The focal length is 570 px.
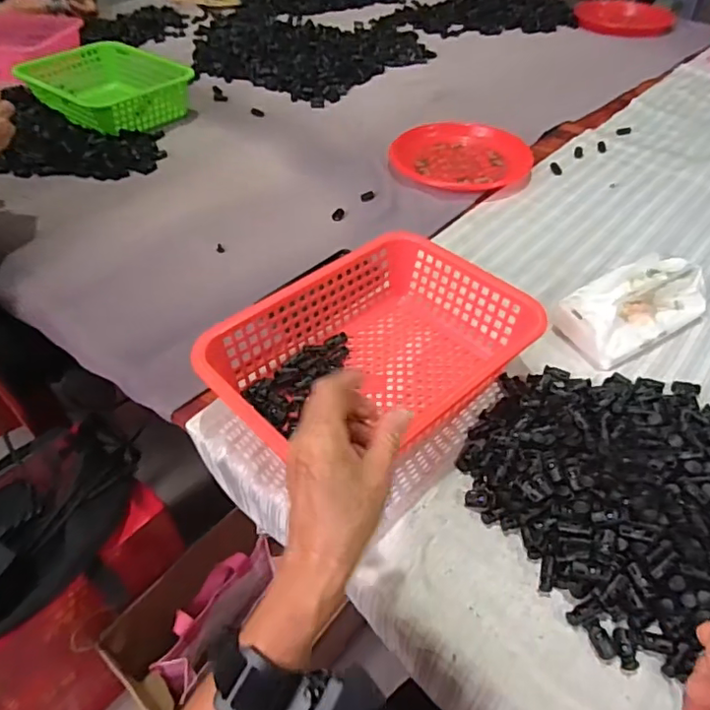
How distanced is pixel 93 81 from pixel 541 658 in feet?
3.978

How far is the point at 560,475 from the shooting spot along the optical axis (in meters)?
0.483

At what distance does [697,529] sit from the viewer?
17.14 inches

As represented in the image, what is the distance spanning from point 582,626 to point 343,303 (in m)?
0.380

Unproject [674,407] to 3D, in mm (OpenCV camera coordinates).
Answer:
(302, 49, 535)

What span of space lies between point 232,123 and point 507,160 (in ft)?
1.587

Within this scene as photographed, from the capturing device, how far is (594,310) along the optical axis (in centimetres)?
59.5

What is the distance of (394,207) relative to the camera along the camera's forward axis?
2.712 feet

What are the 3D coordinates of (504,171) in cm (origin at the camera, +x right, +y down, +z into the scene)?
(23.5, -28.8, 89.2)

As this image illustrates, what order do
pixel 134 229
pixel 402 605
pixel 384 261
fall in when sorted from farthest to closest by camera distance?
pixel 134 229, pixel 384 261, pixel 402 605

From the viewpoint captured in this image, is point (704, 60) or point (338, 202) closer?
point (338, 202)

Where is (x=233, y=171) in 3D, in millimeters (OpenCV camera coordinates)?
(-189, -287, 898)

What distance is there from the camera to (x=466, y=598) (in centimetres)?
44.5

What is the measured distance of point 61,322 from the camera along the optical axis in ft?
2.221

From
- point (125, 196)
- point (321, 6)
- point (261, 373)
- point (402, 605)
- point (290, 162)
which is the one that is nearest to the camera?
point (402, 605)

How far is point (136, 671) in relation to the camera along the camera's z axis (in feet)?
2.574

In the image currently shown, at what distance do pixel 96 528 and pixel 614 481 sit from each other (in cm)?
58.9

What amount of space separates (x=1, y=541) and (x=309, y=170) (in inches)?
25.47

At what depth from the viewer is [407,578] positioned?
0.456 m

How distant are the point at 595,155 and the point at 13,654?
1058 mm

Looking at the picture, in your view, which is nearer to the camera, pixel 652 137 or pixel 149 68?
pixel 652 137

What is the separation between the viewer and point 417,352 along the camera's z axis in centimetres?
62.6
